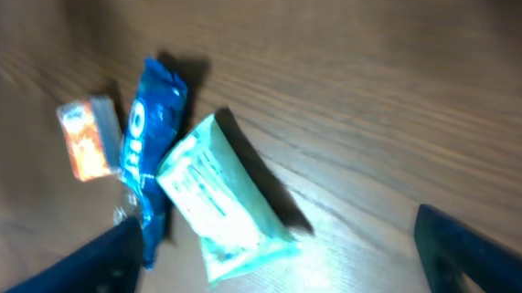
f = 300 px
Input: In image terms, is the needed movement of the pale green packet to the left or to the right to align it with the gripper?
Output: right
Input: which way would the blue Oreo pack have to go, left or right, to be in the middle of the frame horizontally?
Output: right
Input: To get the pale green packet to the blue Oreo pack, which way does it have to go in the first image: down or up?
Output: up
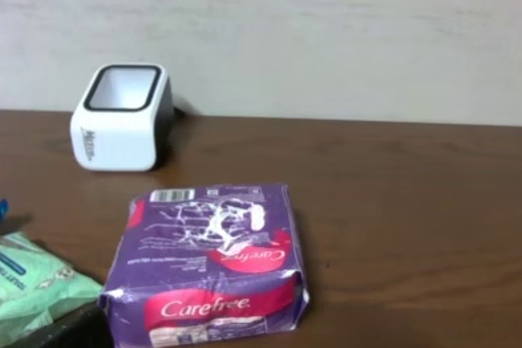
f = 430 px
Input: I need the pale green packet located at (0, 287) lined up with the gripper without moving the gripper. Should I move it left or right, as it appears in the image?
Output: right
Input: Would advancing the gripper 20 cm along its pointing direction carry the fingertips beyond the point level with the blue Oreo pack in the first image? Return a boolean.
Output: true
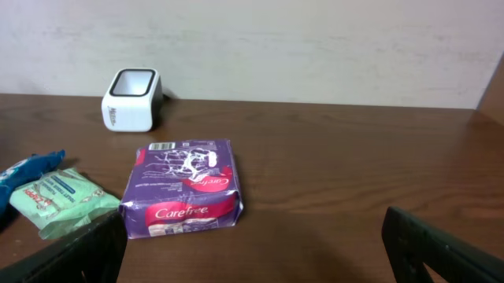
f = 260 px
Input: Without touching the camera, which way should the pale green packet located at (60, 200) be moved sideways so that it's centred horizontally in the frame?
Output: right
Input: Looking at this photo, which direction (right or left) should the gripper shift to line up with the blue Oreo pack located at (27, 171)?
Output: left
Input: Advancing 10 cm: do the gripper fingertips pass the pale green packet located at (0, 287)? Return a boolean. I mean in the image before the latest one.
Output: false
